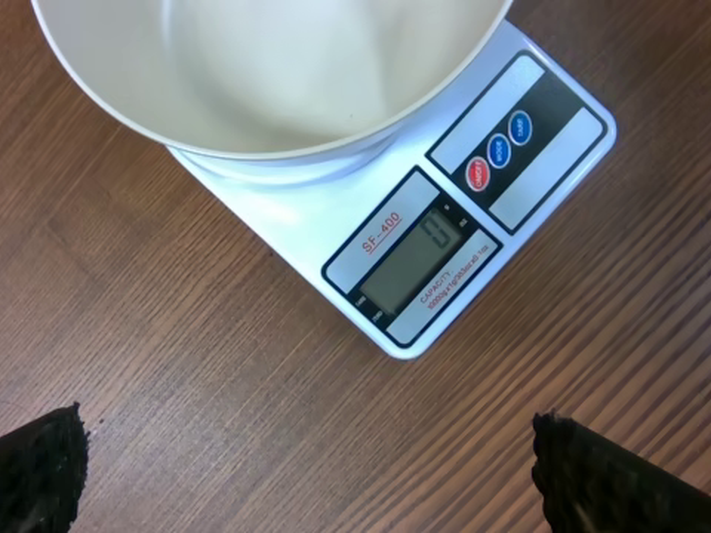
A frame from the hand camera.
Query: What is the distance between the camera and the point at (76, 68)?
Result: about 151 mm
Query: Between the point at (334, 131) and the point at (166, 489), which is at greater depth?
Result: the point at (166, 489)
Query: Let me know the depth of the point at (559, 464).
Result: about 93 mm
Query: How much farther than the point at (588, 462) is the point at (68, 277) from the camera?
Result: about 168 mm
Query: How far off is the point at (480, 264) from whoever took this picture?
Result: about 229 mm
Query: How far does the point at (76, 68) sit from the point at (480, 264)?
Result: about 181 mm
